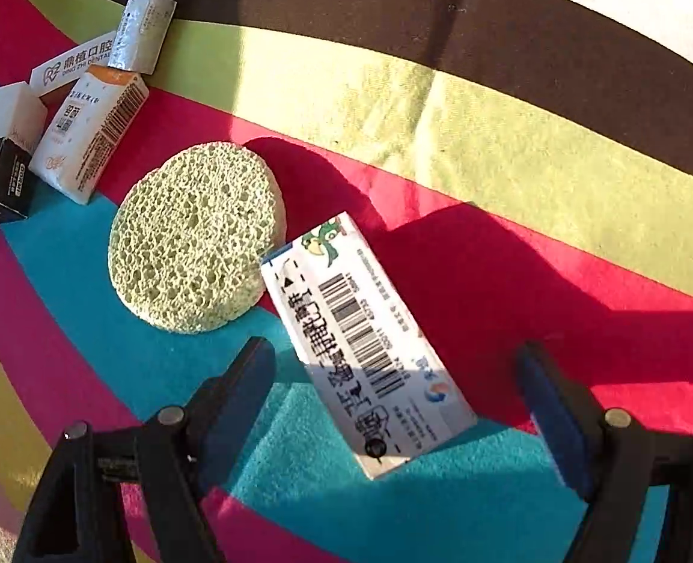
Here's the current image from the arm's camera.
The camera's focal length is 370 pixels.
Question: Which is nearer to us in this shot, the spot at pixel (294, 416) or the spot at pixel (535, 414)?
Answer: the spot at pixel (535, 414)

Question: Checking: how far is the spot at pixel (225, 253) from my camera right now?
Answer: around 12.3 centimeters

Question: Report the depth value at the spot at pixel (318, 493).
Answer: around 10.2 centimeters

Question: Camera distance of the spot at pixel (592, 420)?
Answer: around 6.7 centimeters

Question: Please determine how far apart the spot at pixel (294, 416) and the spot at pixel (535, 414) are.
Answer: around 7.3 centimeters

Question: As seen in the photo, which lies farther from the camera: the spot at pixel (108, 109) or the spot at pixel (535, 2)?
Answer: the spot at pixel (108, 109)

